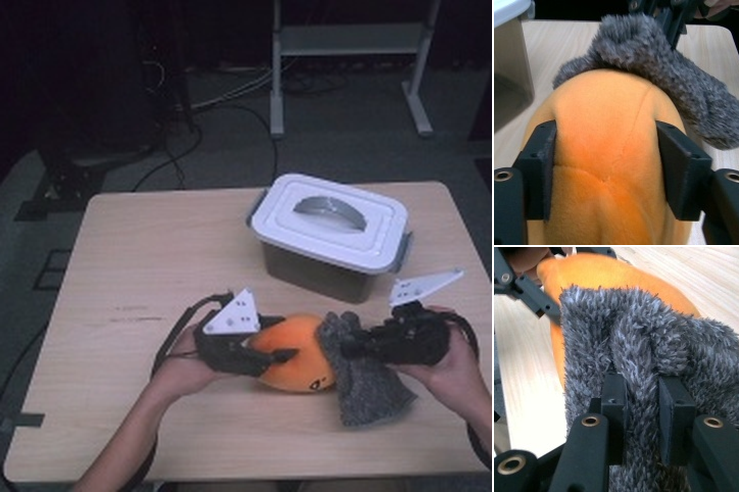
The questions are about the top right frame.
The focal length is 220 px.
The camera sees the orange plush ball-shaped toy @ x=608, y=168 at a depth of 3.3 inches.
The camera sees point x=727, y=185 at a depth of 2.6 inches.
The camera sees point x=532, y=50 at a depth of 14.9 inches.
